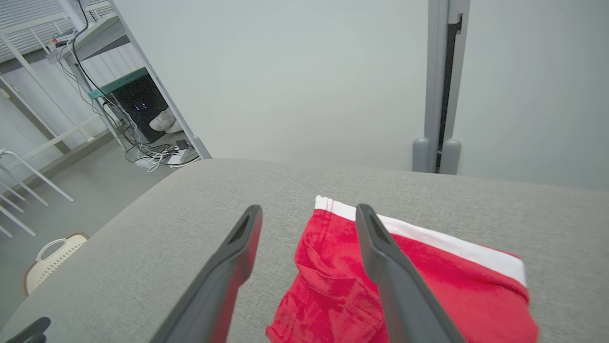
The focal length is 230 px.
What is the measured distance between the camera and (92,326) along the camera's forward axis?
291 millimetres

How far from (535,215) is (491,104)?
14.12 inches

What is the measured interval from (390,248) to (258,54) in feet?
2.476

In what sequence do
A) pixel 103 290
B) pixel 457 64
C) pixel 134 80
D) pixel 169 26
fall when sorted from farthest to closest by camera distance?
pixel 134 80, pixel 169 26, pixel 457 64, pixel 103 290

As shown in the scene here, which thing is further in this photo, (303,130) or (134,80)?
(134,80)

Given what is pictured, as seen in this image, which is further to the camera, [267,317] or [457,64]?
[457,64]

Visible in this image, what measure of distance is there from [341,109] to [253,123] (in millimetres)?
366

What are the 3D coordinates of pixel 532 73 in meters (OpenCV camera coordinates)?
(0.437, -0.224, 0.429)

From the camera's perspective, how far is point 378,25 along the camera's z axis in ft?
1.656

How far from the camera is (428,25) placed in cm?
46.5

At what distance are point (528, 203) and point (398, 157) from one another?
1.393ft

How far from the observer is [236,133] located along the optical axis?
38.06 inches

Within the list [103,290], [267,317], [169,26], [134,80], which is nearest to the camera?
[267,317]

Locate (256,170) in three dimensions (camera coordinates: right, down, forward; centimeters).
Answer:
(-10.5, -4.2, 51.1)

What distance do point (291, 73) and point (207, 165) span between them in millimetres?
354

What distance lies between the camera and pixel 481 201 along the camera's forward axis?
285 mm

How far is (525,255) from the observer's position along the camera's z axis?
0.215 meters

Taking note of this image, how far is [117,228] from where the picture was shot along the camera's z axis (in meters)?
0.484

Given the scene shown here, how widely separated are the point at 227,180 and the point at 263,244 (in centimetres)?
24.0

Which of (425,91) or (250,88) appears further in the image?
(250,88)

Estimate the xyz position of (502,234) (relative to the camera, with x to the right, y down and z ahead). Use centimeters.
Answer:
(20.6, 4.6, 23.9)

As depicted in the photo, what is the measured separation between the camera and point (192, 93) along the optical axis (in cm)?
92.7

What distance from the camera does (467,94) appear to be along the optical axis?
1.664ft
